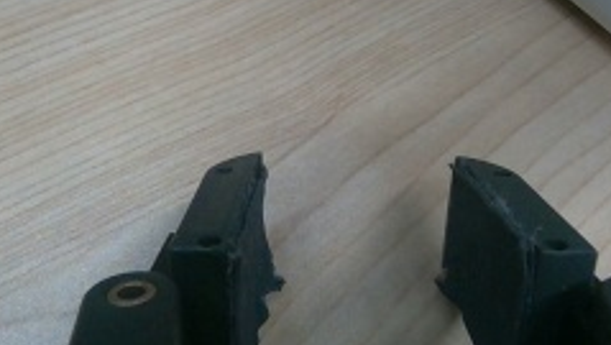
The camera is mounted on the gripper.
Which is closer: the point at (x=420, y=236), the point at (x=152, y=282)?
point at (x=152, y=282)
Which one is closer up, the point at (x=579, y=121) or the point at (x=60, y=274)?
point at (x=60, y=274)
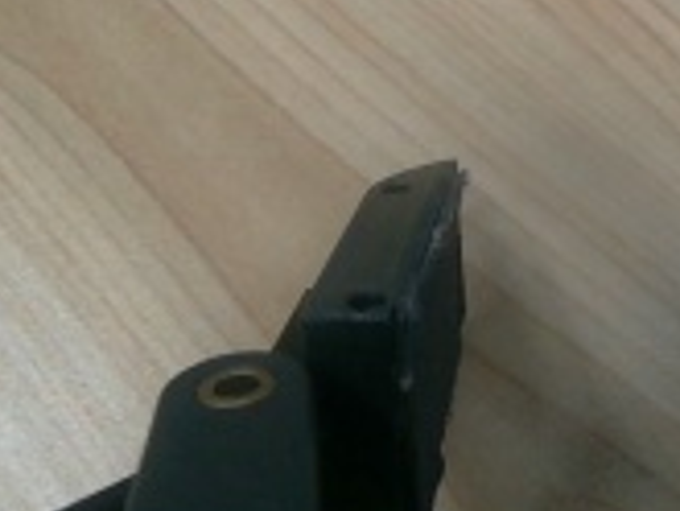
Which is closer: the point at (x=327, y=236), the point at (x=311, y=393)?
point at (x=311, y=393)
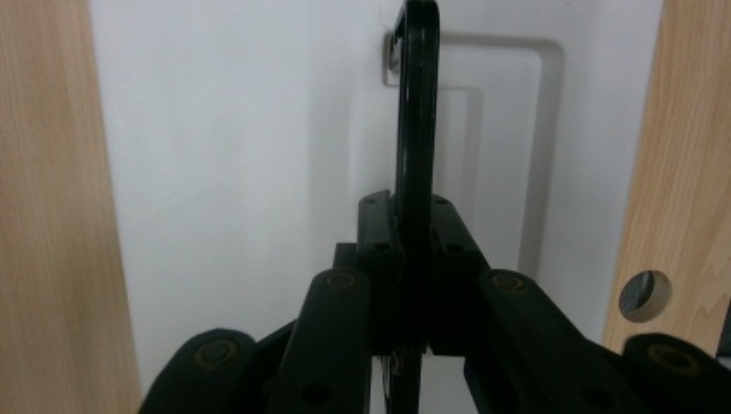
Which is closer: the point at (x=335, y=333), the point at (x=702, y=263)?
point at (x=335, y=333)
